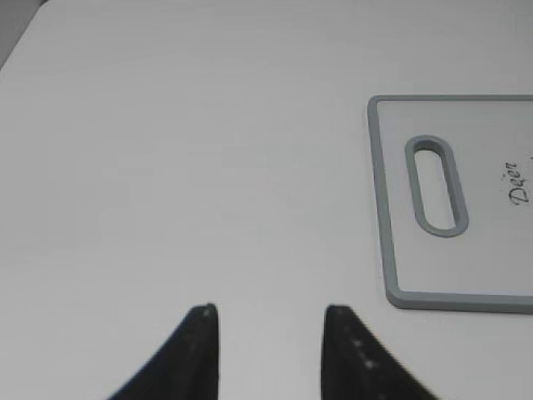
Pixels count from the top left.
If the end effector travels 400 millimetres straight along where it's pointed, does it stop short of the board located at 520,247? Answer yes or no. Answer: no
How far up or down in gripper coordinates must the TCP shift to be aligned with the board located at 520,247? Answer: 9.6 centimetres down
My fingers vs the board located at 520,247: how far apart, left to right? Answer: 18.8 centimetres to the right
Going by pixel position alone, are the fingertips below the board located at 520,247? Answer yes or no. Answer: yes
